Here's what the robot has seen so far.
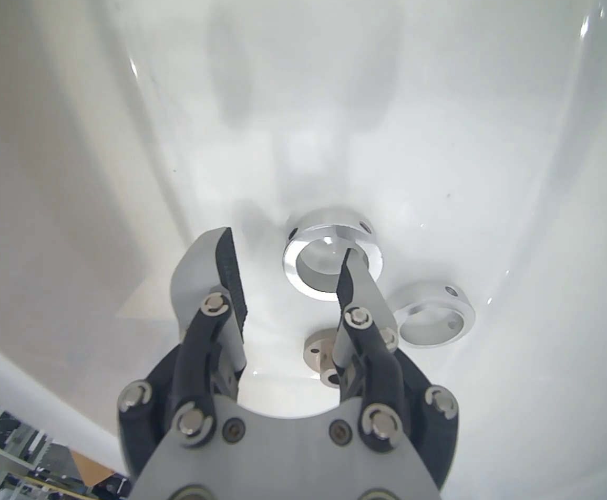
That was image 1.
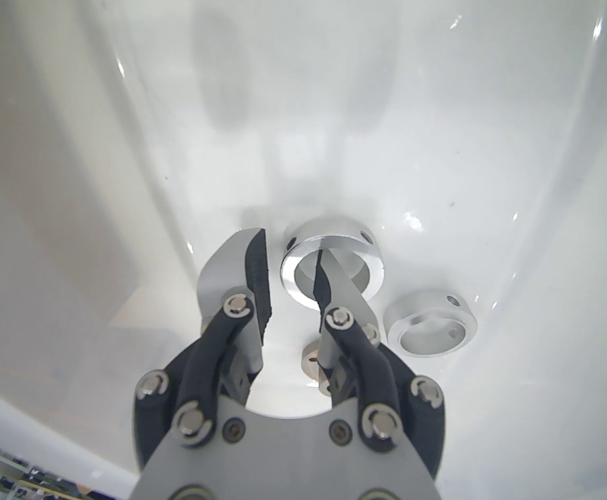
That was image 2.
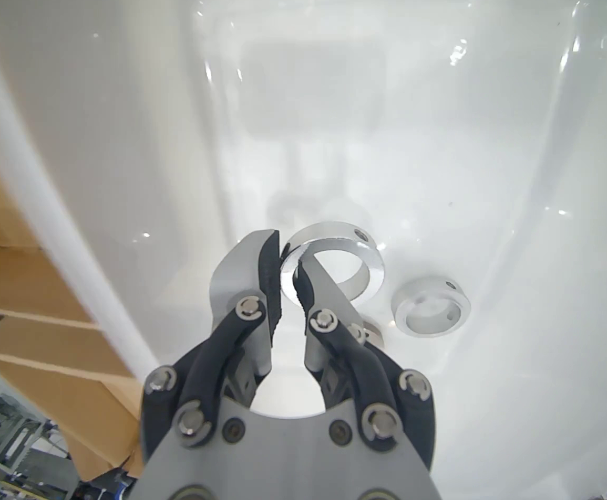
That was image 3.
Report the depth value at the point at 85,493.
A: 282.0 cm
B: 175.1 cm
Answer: A
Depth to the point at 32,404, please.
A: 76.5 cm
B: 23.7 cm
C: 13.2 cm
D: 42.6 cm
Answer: B
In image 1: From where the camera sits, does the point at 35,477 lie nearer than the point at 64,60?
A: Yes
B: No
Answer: B
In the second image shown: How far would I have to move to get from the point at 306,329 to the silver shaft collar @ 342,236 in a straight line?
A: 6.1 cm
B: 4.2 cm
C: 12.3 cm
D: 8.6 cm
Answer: D
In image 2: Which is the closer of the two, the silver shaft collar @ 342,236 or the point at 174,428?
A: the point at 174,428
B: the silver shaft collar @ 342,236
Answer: A
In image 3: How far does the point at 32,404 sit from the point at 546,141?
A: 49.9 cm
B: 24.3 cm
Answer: A
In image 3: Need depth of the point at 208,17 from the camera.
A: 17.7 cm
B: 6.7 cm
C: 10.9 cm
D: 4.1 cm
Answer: C
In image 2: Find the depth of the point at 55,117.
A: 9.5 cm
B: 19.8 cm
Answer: A
